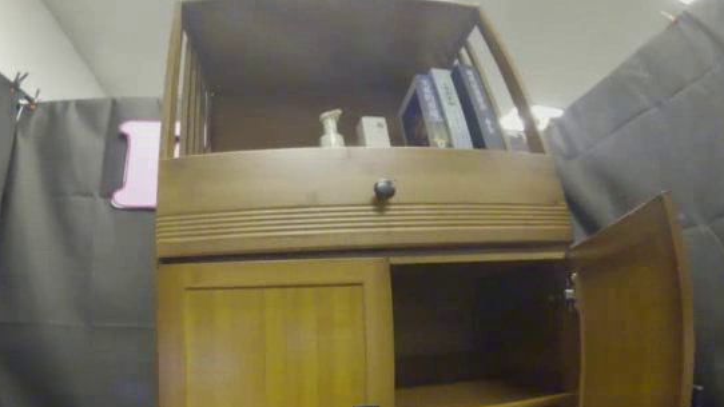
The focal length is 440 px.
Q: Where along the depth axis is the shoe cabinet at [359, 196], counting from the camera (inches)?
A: 21.2 in.
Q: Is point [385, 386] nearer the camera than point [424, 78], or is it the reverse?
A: Point [385, 386].
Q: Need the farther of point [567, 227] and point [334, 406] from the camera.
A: Point [567, 227].
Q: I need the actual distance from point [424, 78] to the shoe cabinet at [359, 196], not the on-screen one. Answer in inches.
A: 18.6 in.
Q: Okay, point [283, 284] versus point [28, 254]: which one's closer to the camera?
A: Point [283, 284].
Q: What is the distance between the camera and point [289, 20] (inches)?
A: 32.8 in.
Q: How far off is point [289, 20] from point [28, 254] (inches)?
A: 35.5 in.
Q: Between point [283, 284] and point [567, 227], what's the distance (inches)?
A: 16.6 in.
